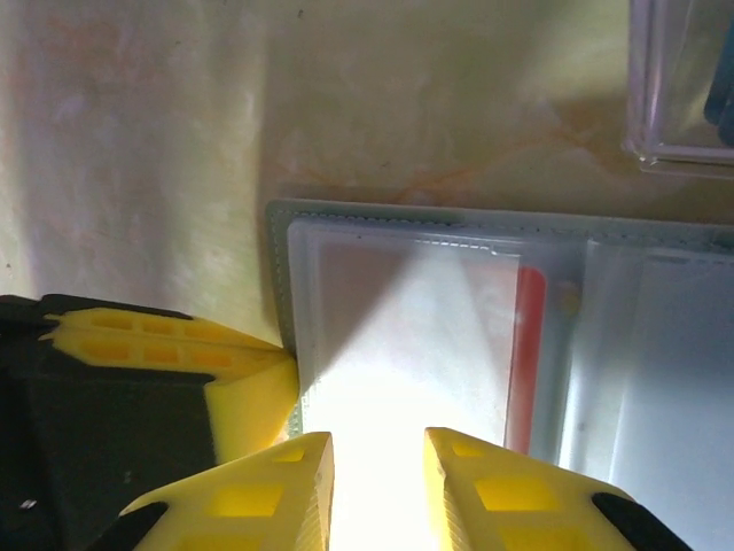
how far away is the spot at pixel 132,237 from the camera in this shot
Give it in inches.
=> 7.1 inches
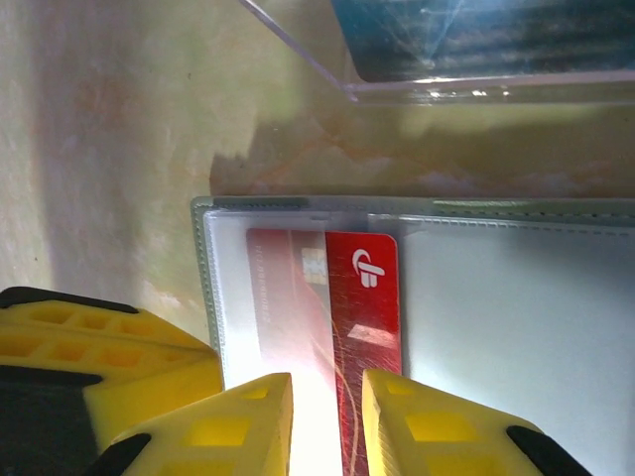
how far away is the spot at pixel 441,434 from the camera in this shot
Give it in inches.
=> 2.8 inches
